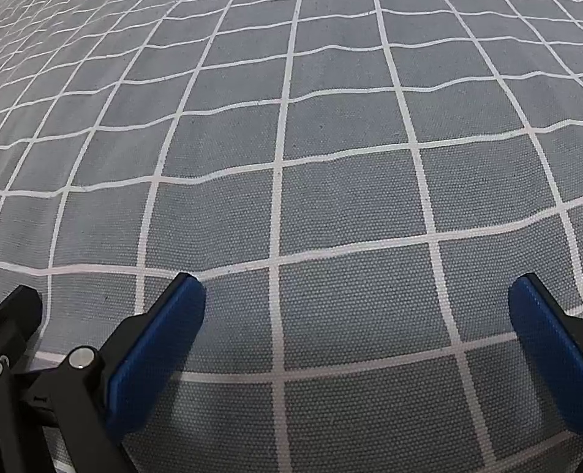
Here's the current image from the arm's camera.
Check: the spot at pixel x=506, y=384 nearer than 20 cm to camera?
Yes

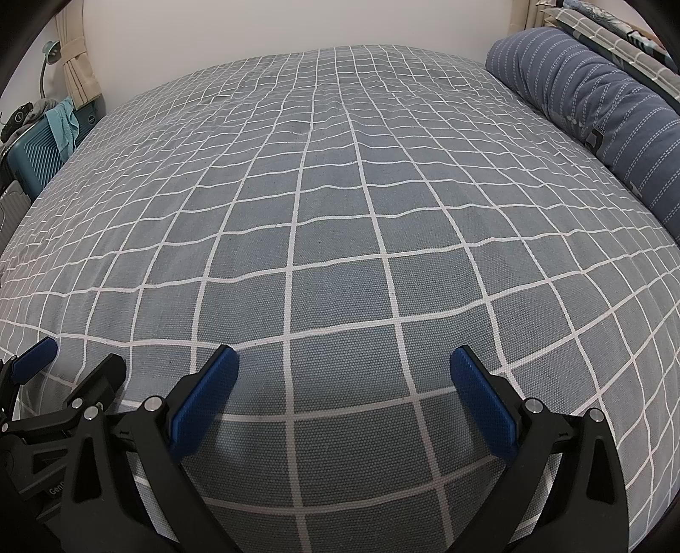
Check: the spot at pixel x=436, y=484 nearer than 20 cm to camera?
Yes

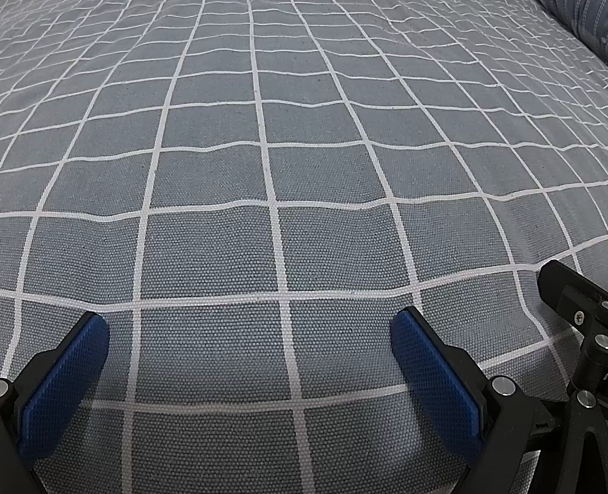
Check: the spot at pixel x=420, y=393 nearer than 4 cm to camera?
No

